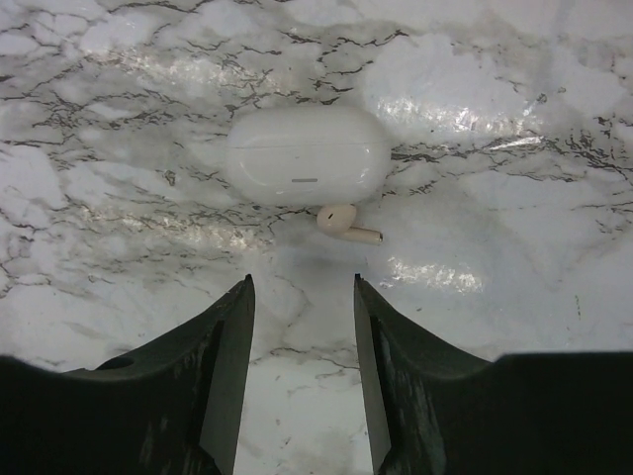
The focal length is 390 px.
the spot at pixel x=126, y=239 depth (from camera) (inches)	7.5
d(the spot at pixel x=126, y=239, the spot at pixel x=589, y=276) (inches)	8.8
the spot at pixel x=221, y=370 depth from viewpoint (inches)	3.9
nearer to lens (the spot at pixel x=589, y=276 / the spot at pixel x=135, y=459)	spot at pixel x=135, y=459
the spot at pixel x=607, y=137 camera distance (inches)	6.4
